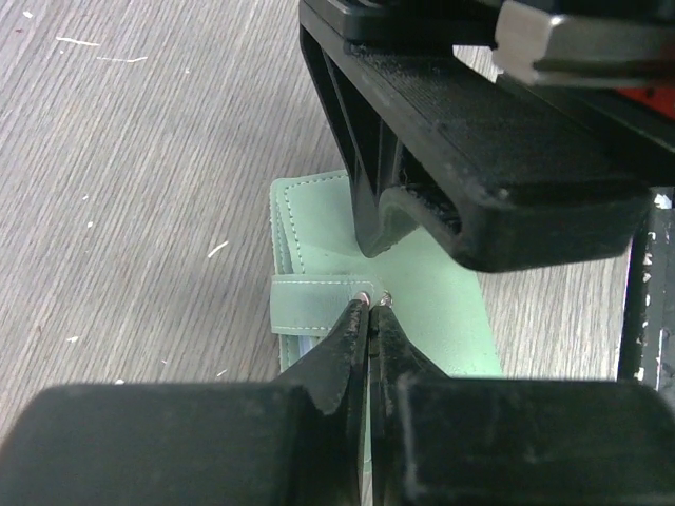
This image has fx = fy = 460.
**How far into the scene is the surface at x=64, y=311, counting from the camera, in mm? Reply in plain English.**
Looking through the camera, the surface at x=64, y=311 is about 179 millimetres away.

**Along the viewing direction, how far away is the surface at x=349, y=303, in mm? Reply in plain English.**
The surface at x=349, y=303 lies at roughly 139 millimetres from the camera.

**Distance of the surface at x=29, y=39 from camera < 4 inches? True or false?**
false

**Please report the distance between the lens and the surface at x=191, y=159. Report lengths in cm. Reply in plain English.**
The distance from the camera to the surface at x=191, y=159 is 19.8 centimetres.

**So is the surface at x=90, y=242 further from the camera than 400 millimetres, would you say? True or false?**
false

